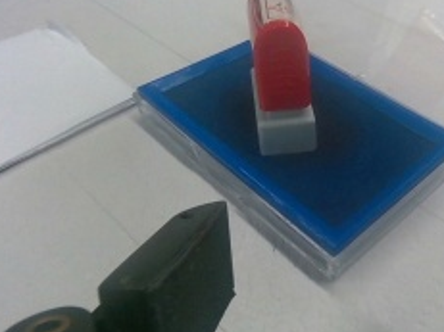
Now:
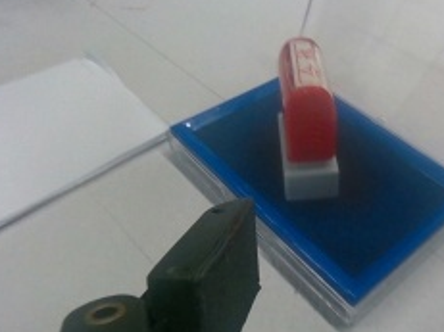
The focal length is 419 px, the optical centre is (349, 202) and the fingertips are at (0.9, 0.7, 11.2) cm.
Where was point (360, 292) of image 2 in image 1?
[342, 245]
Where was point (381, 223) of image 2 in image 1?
[362, 175]
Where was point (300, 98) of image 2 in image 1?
[268, 34]
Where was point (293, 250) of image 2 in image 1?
[270, 205]
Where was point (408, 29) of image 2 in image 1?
out of view
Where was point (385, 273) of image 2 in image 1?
[368, 225]
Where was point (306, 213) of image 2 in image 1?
[283, 165]
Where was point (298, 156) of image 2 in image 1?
[271, 103]
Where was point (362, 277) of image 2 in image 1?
[344, 229]
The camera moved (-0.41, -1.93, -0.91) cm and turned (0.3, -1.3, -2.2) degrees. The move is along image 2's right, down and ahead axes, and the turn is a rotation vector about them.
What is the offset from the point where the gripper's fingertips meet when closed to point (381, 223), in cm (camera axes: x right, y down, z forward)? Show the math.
Match in image 1: (362, 175)
Lens distortion: small
Without the rotation = (362, 175) rotated by (-0.3, 1.3, 2.2) degrees = (373, 178)
Disparity in y = 178 − 223 = -45 px
Pixels from centre = 178 − 202 = -24 px
Depth = (focal length × move down − pixels from centre × move ahead) ÷ disparity = (419 × (-1.93) − (-24) × (-0.91)) ÷ (-45) = (-808.67 − 21.84) ÷ (-45) = -830.51 ÷ (-45) = 18.5 cm
Right of the camera = (x − centre x) × depth ÷ focal length = (381 − 349) × 18.5 ÷ 419 = 1.4 cm
Down from the camera = (y − centre y) × depth ÷ focal length = (223 − 202) × 18.5 ÷ 419 = 0.9 cm
From the fingertips = (right, down, depth) − fingertips = (1.4, 0.9, 18.5) − (0.9, 0.7, 11.2) = (0.5, 0.2, 7.3) cm
Between the fingers? no
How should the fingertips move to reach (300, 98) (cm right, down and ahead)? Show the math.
Match in image 1: (268, 34)
Lens distortion: small
Without the rotation = (268, 34) rotated by (-0.3, 1.3, 2.2) degrees = (284, 34)
Disparity in y = 34 − 98 = -64 px
Pixels from centre = 34 − 202 = -168 px
Depth = (focal length × move down − pixels from centre × move ahead) ÷ disparity = (419 × (-1.93) − (-168) × (-0.91)) ÷ (-64) = (-808.67 − 152.88) ÷ (-64) = -961.55 ÷ (-64) = 15.0 cm
Right of the camera = (x − centre x) × depth ÷ focal length = (300 − 349) × 15.0 ÷ 419 = -1.8 cm
Down from the camera = (y − centre y) × depth ÷ focal length = (98 − 202) × 15.0 ÷ 419 = -3.7 cm
From the fingertips = (right, down, depth) − fingertips = (-1.8, -3.7, 15.0) − (0.9, 0.7, 11.2) = (-2.7, -4.4, 3.8) cm
Between the fingers? no
